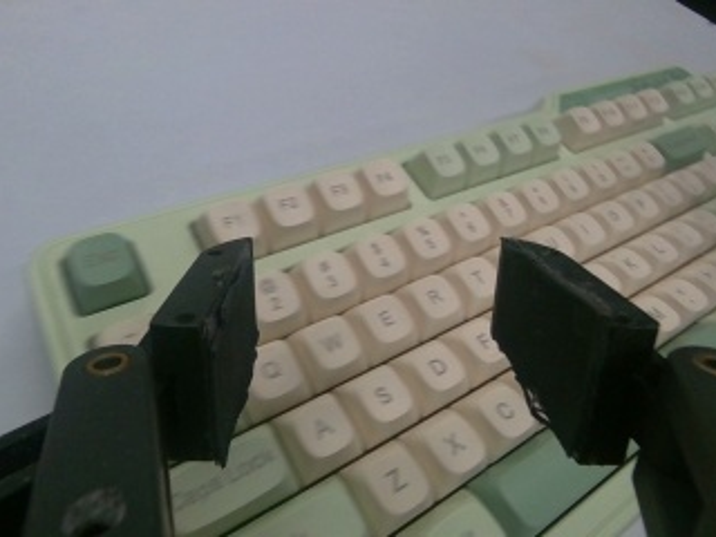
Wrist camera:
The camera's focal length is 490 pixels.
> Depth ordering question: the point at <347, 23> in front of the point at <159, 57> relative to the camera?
nope
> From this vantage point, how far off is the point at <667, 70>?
29.7 centimeters
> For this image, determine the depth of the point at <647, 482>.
6.8 centimeters
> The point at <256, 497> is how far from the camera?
10.5 centimeters
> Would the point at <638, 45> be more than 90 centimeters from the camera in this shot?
nope
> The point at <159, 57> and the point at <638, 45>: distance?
36.6 centimeters
